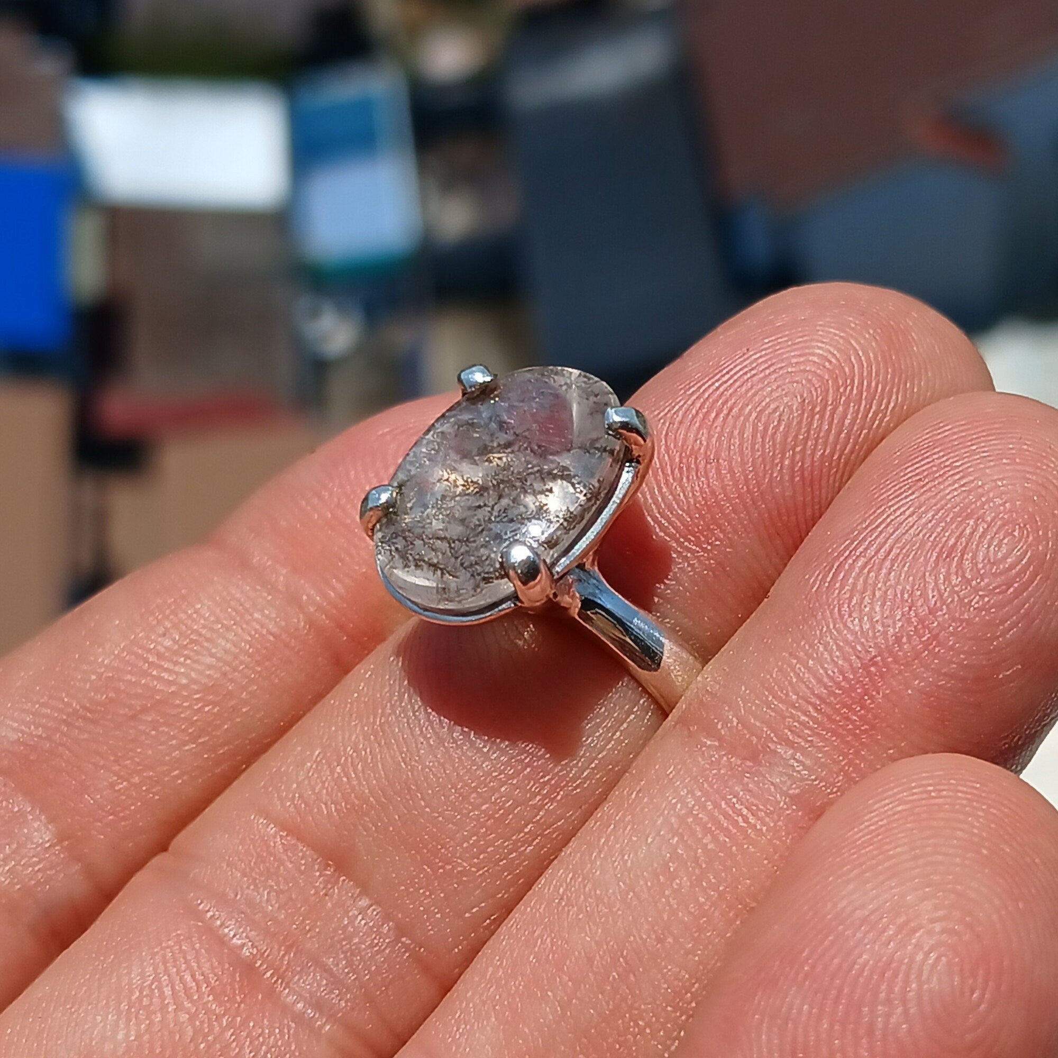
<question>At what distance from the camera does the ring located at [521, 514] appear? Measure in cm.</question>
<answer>The depth is 8.9 centimeters.</answer>
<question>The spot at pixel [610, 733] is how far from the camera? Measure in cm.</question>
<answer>9.0 centimeters from the camera.</answer>
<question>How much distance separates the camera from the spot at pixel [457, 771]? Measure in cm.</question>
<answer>The depth is 9.0 centimeters.</answer>
